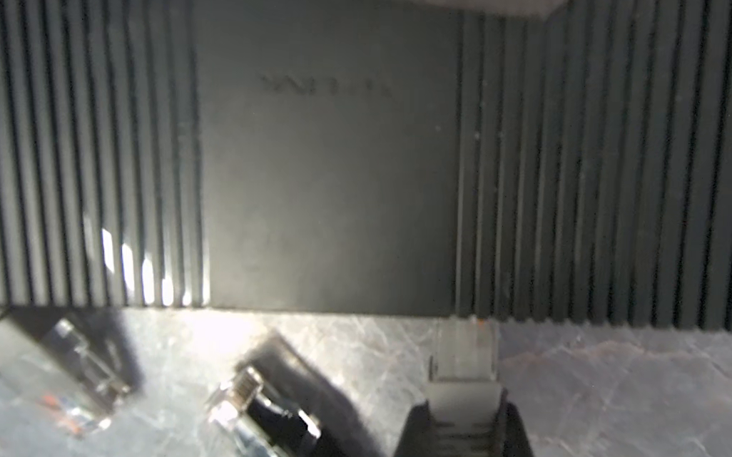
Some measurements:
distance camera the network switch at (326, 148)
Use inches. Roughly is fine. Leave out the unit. 3
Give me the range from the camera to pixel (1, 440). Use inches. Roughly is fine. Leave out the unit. 5
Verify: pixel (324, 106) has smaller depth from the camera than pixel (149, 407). Yes.
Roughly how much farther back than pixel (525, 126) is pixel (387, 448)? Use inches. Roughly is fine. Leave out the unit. 2
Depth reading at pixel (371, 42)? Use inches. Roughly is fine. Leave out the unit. 3
